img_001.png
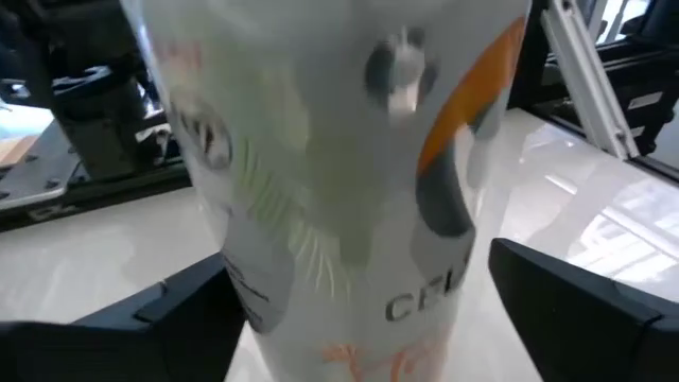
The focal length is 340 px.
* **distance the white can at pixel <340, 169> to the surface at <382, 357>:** 5.2cm
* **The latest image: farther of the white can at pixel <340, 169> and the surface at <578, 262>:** The surface at <578, 262>
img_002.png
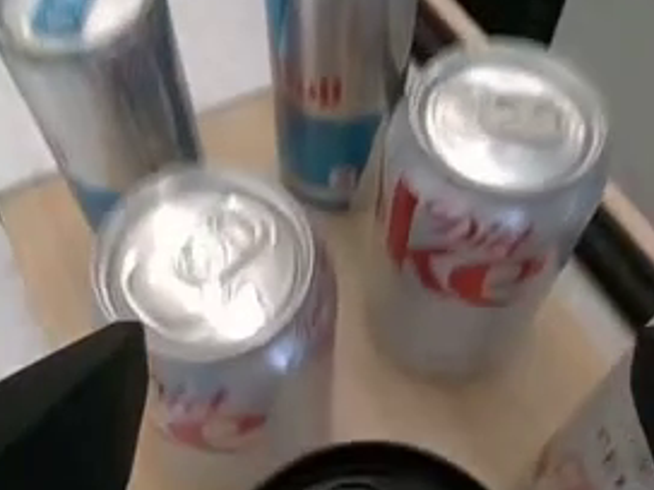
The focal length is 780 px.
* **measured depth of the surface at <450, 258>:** 22.3cm
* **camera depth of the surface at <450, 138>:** 21.1cm
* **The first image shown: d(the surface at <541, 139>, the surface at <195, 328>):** 30.6cm
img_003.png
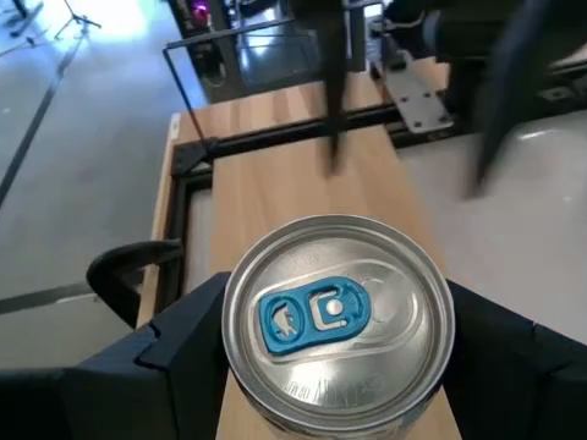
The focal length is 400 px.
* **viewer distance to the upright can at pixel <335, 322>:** 8.6cm
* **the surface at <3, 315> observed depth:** 145.7cm
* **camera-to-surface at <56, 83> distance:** 271.8cm
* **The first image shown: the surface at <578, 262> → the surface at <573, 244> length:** 1.4cm
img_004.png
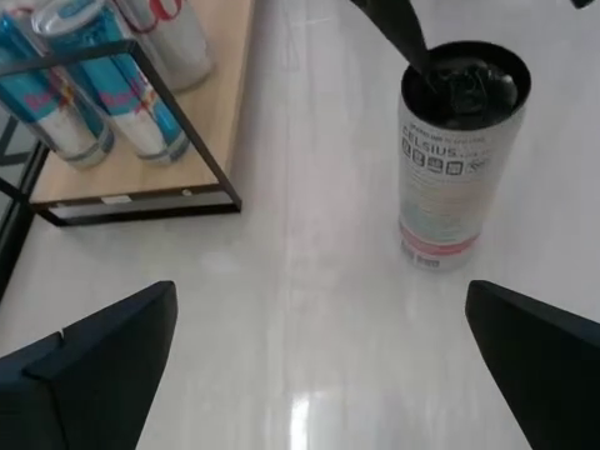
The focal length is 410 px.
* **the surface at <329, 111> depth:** 41.4cm
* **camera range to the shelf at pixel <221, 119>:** 37.4cm
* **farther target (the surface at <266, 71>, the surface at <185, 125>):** The surface at <266, 71>
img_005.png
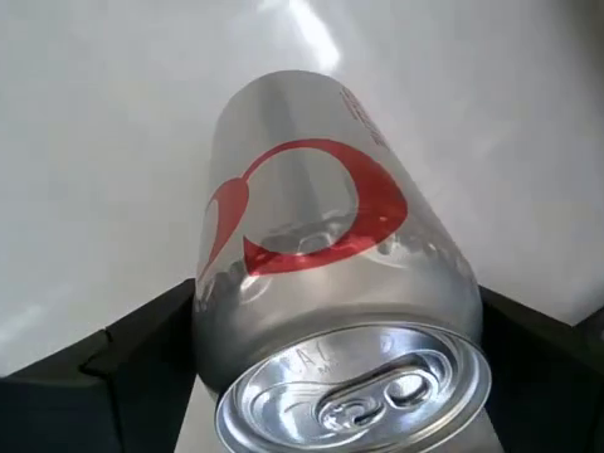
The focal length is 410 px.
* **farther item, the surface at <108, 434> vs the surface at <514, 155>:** The surface at <514, 155>
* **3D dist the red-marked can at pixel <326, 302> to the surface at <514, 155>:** 26.6cm
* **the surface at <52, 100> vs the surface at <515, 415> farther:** The surface at <52, 100>
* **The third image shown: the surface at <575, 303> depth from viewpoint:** 32.7cm
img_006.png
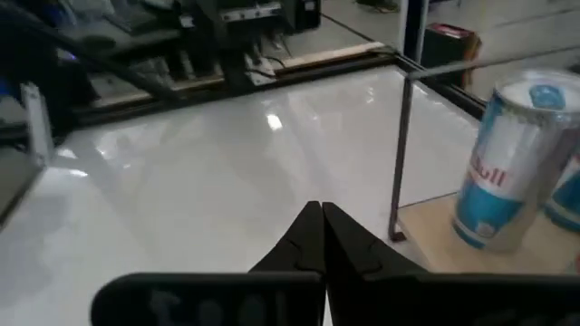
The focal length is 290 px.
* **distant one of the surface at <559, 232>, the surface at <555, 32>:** The surface at <555, 32>
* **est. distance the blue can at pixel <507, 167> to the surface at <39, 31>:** 71.7cm
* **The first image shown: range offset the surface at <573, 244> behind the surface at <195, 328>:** 12.7cm
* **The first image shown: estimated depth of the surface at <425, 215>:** 6.3cm
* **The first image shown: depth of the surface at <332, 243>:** 6.1cm
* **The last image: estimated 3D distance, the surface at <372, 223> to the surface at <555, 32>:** 374.6cm
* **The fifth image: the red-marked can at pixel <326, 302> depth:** 6.9cm
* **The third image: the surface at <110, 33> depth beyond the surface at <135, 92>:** 67.8cm
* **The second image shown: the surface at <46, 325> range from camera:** 31.6cm
